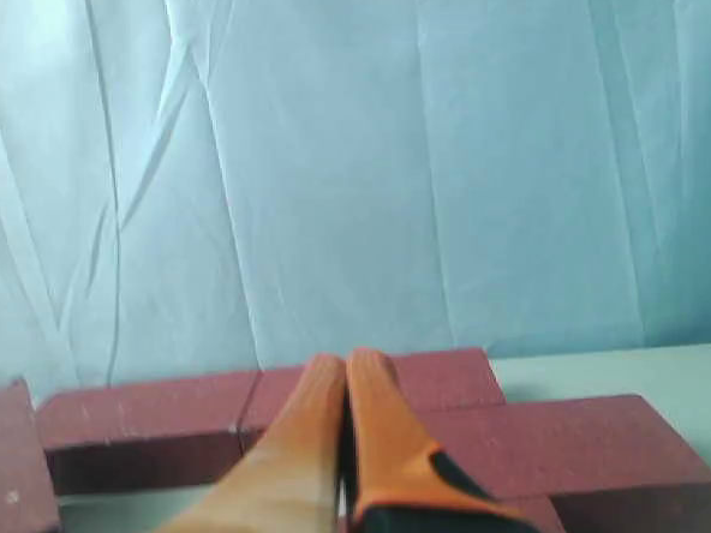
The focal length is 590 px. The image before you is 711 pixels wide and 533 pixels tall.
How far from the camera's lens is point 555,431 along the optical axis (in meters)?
0.46

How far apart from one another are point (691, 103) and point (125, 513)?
0.68 m

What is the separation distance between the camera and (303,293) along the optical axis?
0.73 m

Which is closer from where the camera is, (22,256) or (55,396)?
(55,396)

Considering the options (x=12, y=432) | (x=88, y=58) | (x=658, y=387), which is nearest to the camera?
(x=12, y=432)

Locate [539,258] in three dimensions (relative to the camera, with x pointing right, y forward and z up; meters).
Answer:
(0.215, 0.694, 0.009)

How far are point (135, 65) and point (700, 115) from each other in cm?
62.0

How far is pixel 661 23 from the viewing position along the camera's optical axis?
60.3 cm

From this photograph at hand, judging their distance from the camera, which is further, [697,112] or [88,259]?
[88,259]

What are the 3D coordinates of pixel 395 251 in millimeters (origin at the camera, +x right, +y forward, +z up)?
(48, 707, 18)

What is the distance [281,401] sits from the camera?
1.841 feet

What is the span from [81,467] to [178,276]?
25.8cm

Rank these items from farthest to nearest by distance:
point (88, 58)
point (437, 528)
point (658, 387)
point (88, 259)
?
point (88, 259)
point (88, 58)
point (658, 387)
point (437, 528)

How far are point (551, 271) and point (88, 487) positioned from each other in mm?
533

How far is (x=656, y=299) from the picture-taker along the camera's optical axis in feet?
2.28

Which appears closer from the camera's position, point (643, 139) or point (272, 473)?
point (272, 473)

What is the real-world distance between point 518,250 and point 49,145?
22.43 inches

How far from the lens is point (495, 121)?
649 millimetres

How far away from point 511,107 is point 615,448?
0.37 metres

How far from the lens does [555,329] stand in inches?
28.29

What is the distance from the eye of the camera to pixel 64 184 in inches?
28.34

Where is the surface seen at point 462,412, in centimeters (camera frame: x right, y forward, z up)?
(8.9, 50.0, -12.1)

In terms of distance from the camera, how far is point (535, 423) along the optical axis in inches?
18.53
